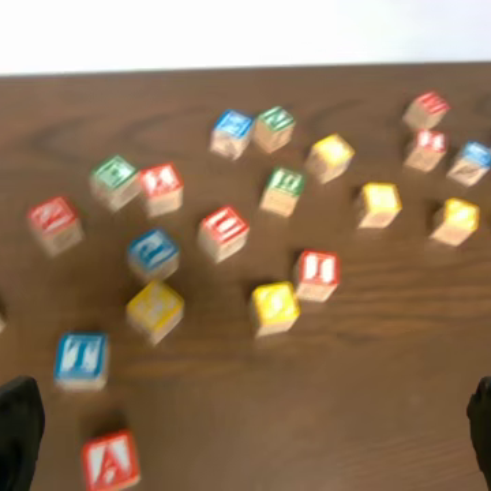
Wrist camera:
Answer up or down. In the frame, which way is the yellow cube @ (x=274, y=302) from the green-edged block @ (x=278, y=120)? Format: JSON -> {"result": "down"}
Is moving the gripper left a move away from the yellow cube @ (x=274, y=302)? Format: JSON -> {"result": true}
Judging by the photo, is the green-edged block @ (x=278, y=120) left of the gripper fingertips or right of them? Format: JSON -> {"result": "right"}
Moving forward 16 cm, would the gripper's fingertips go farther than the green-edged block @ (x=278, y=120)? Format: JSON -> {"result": false}
